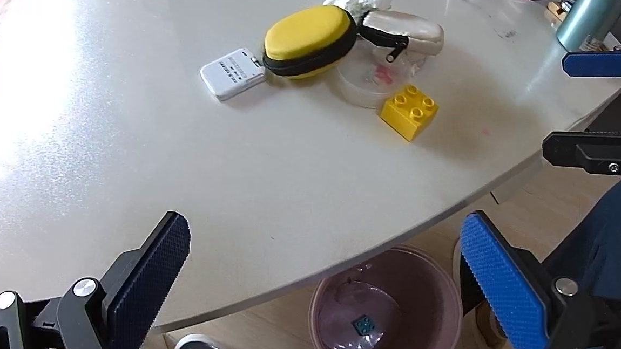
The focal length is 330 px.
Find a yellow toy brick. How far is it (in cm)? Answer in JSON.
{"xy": [410, 109], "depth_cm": 24.3}
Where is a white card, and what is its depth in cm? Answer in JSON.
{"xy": [233, 74], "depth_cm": 26.1}
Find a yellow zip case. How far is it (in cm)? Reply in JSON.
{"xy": [309, 41], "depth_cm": 23.7}
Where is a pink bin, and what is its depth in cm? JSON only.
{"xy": [384, 316], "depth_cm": 54.0}
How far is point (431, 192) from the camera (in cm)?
22.7
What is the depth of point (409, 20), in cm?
29.9
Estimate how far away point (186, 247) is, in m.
0.10
